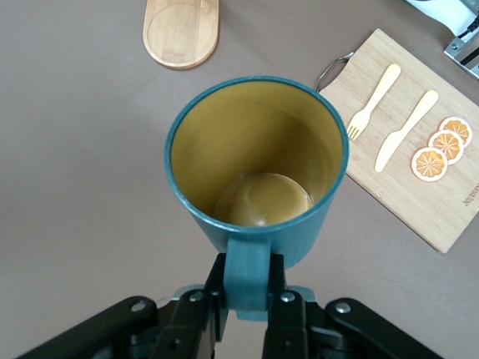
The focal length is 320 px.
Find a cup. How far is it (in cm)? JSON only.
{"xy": [256, 149], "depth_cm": 19.0}
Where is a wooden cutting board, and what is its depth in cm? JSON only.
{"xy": [438, 209], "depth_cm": 53.0}
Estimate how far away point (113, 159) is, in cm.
56.3
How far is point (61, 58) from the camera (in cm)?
59.2
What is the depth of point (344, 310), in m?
0.11
